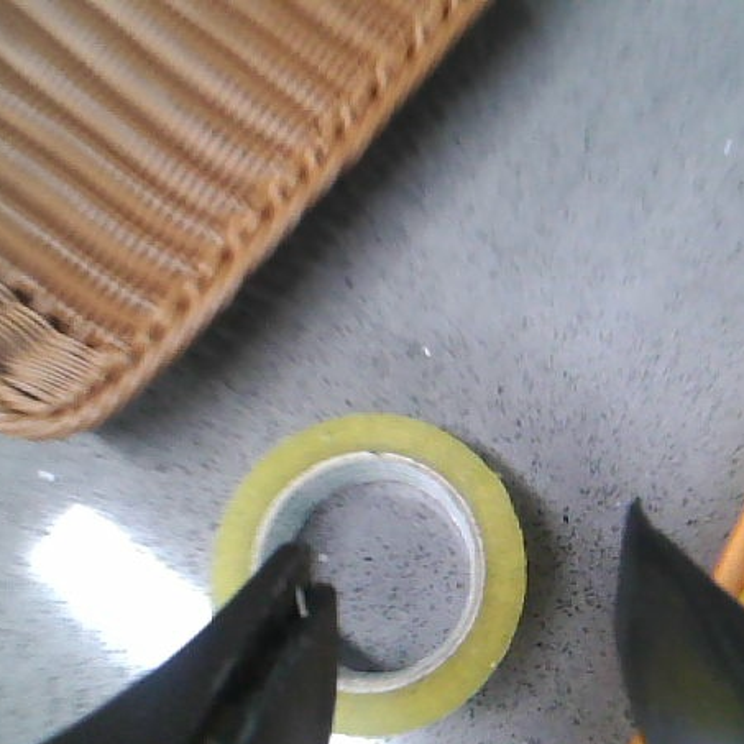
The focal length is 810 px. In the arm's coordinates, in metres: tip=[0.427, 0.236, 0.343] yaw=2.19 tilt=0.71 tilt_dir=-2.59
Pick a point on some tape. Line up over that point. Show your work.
Tape: pixel (365, 447)
Spot straight below the gripper: (451, 641)
Gap right in the picture ~ -0.030 m
Gap up in the picture ~ 0.067 m
Picture right, in the arm's axes = (cos(yaw), sin(yaw)) = (cos(2.19), sin(2.19)) = (-0.580, 0.814)
Picture up, in the arm's axes = (-sin(yaw), cos(yaw)) = (-0.814, -0.580)
Move = gap right * picture right + gap up * picture up = -0.030 * (-0.580, 0.814) + 0.067 * (-0.814, -0.580) = (-0.037, -0.063) m
Target = tip + move = (0.427, 0.236) + (-0.037, -0.063) = (0.390, 0.173) m
Distance to move = sqrt((-0.037)**2 + (-0.063)**2) = 0.073 m
Already lined up (within 0.02 m)? 0.073 >= 0.02, so no
